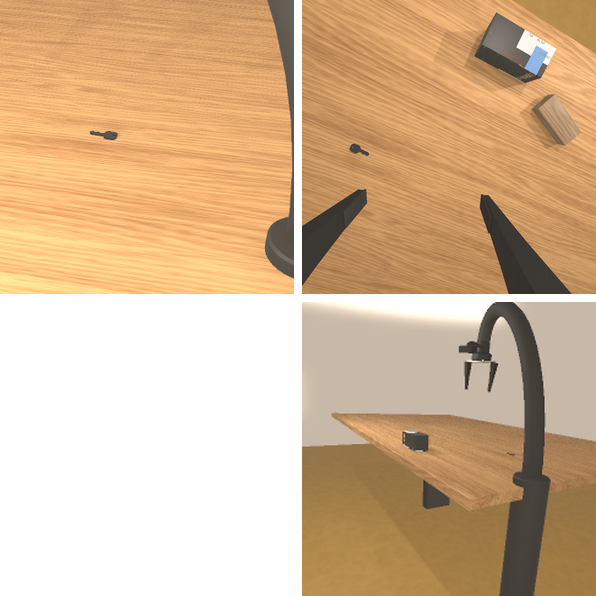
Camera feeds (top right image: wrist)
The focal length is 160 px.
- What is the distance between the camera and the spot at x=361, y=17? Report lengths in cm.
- Estimated at 30.1 cm.
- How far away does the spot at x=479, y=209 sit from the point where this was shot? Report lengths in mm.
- Depth: 403 mm.
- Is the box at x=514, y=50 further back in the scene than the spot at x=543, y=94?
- no
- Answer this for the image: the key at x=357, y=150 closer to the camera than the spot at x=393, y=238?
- yes
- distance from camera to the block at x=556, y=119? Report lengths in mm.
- I'd estimate 341 mm.
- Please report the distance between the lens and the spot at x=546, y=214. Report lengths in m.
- 0.420 m, roughly.
